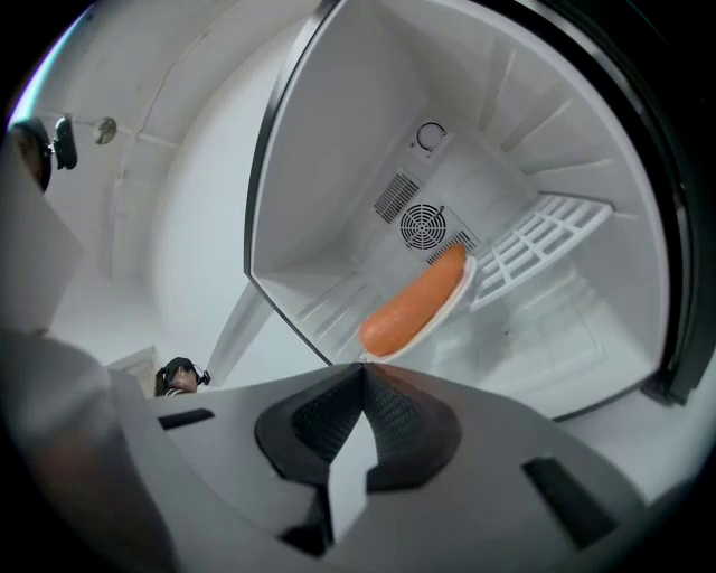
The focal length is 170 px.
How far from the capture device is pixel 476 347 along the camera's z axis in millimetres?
293

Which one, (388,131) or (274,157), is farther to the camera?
(388,131)

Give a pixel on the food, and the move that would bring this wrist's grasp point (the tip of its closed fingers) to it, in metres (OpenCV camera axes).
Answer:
(416, 302), offset (0.068, -0.034, 0.069)

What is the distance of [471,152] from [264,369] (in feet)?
4.952

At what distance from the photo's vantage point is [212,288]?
2.924 feet

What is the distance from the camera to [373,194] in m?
0.304

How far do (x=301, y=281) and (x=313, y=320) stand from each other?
0.257 feet

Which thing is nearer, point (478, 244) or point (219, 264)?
point (478, 244)

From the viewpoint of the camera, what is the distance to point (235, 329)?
1040 mm

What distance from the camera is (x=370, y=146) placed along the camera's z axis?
0.204 meters

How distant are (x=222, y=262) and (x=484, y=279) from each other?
1.162 meters

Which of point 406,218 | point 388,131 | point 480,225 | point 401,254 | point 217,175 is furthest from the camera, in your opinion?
point 217,175

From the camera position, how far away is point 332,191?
0.244 meters

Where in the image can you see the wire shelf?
(537, 246)

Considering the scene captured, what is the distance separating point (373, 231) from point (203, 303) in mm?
1316

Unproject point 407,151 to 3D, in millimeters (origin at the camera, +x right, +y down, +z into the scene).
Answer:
(80, -223, 236)

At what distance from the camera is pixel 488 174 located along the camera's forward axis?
0.192m

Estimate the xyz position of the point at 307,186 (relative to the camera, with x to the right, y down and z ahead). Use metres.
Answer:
(-0.068, -0.126, 0.195)

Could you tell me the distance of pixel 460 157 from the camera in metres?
0.201

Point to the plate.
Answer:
(460, 293)
